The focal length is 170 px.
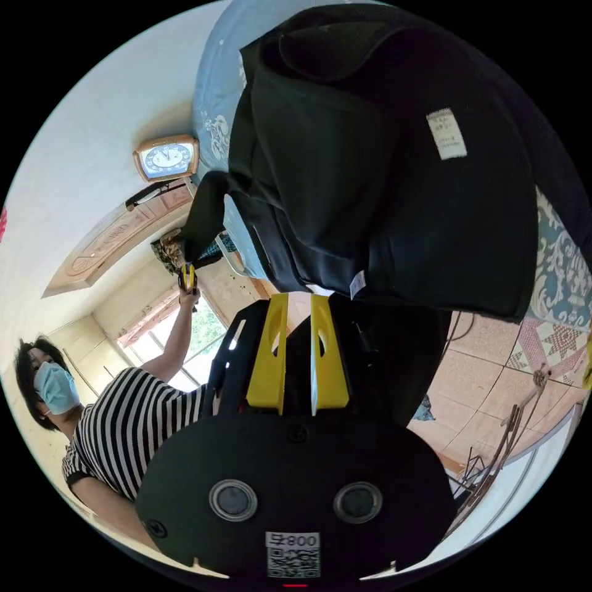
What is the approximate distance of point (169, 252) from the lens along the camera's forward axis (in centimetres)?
143.3

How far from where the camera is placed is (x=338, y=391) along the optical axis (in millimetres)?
63

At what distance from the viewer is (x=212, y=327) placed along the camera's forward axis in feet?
7.940

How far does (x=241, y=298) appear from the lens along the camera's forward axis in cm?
241.5

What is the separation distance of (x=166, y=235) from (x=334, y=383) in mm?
2028

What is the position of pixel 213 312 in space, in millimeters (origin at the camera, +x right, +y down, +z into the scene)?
(-1244, 177, 2313)

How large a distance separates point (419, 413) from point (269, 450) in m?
0.433

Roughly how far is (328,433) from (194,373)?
313.3cm

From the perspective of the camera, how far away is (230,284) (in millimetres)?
2317

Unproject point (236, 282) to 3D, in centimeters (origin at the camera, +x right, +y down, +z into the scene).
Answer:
(-89.8, -26.0, 234.1)

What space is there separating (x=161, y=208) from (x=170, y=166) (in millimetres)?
771

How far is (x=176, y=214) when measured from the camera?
1.266 m

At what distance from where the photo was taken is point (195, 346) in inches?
92.68

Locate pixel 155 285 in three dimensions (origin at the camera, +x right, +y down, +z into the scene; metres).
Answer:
(-1.930, -0.205, 1.841)

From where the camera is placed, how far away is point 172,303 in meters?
1.974

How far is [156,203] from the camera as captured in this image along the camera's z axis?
3.070 feet

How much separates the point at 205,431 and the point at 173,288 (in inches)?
99.50

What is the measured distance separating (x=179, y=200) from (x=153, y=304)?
1465 millimetres
